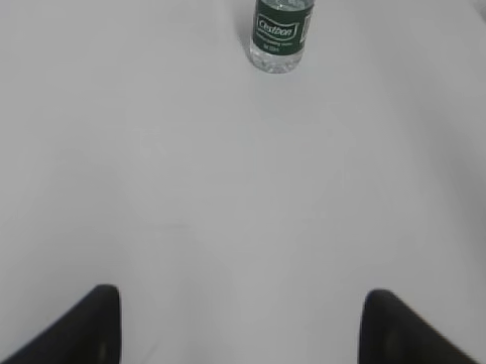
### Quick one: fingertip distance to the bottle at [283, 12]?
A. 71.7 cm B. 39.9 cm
B

